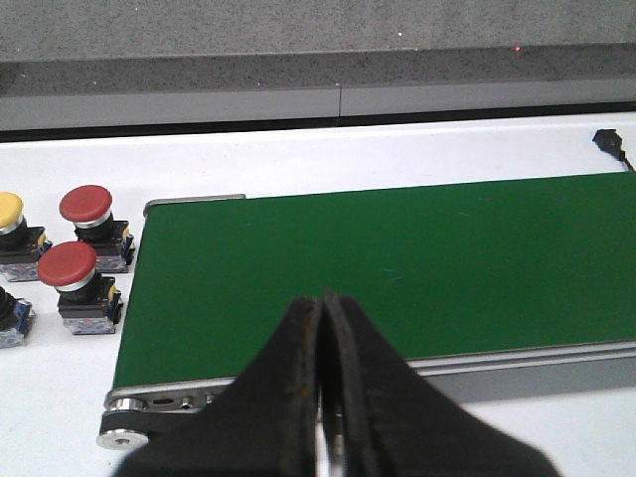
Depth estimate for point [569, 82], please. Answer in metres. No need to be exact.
about 0.56 m
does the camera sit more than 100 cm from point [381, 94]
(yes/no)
no
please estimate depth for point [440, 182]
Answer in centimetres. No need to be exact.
about 50 cm
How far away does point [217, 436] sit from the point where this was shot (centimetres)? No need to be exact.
about 6 cm
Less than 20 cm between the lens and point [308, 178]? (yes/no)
no
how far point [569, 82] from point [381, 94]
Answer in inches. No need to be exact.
about 9 in
